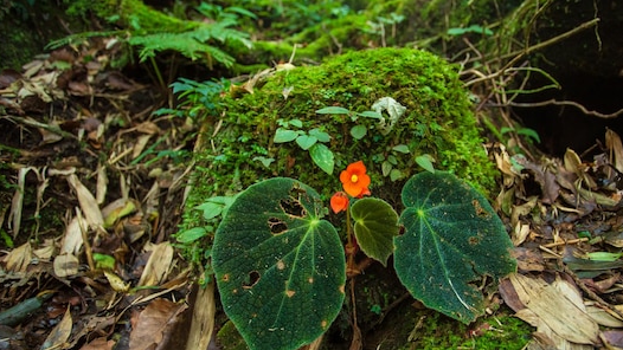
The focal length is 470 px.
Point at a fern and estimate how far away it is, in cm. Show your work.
Pixel: (192, 43)
Edges: (129, 44), (249, 40)
Span in the image = sqrt((249 - 129)^2 + (44 - 40)^2) = 120 px
Real span ≈ 15.2 cm
Distance = focal length * real span / span in the image = 470 * 15.2 / 120 = 59.5 cm
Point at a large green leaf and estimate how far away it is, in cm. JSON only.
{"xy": [278, 265], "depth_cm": 39.2}
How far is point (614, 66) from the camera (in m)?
0.610
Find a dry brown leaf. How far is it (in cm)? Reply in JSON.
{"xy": [198, 336], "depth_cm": 42.0}
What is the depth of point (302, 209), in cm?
42.1
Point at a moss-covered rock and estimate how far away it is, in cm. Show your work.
Pixel: (354, 94)
Edges: (200, 136), (473, 115)
Span in the image = sqrt((473 - 200)^2 + (136 - 115)^2) = 274 px
Real span ≈ 28.1 cm
Distance = focal length * real span / span in the image = 470 * 28.1 / 274 = 48.2 cm
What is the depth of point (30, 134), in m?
0.532
